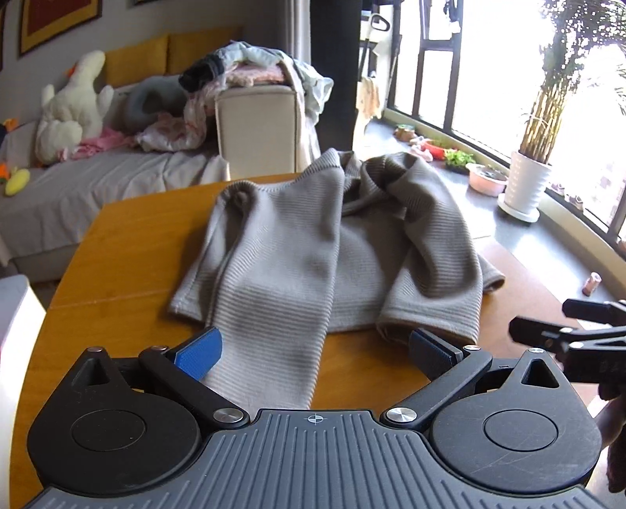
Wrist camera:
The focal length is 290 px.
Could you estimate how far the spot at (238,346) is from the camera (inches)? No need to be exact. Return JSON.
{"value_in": 9}

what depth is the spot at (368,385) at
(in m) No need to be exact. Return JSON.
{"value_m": 0.20}

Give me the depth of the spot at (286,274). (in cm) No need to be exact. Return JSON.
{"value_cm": 27}

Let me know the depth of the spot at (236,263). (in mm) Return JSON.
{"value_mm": 259}

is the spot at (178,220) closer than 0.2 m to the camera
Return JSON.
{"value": false}

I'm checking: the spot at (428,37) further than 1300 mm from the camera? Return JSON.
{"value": true}

